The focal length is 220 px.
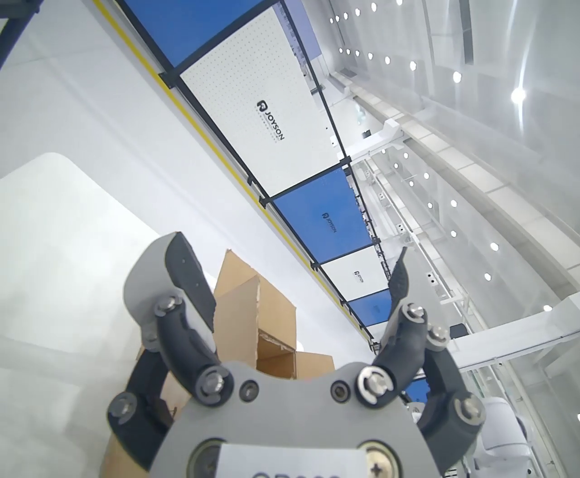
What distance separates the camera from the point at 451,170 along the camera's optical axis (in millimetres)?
5591

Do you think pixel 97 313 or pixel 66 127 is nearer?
pixel 97 313

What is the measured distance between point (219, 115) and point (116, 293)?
2.111 m

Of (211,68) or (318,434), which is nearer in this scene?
(318,434)

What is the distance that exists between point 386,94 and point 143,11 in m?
7.634

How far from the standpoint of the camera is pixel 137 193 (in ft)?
3.809

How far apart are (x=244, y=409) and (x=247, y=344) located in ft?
0.717

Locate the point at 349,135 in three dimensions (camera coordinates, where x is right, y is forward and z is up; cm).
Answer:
(187.1, 754.0, 364.3)

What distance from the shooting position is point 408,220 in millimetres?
6929

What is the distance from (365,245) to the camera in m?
3.256

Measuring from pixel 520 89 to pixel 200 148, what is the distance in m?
5.399

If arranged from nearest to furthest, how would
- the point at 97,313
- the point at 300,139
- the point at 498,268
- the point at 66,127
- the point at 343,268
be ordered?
the point at 97,313 < the point at 66,127 < the point at 300,139 < the point at 343,268 < the point at 498,268

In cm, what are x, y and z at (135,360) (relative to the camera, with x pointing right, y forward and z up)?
(-28.3, 36.3, -21.3)

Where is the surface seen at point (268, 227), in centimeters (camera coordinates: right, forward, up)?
(-32.2, 260.1, 14.6)

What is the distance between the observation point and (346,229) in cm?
304.0

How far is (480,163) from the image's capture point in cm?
489.0

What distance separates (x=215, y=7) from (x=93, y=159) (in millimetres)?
1475

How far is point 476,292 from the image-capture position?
5.363 m

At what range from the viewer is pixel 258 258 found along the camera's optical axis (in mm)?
2129

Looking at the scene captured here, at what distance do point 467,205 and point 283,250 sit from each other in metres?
5.185

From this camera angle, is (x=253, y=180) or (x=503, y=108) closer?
(x=253, y=180)

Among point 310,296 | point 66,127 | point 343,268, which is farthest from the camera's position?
point 343,268

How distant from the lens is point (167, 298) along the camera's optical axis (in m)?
0.074
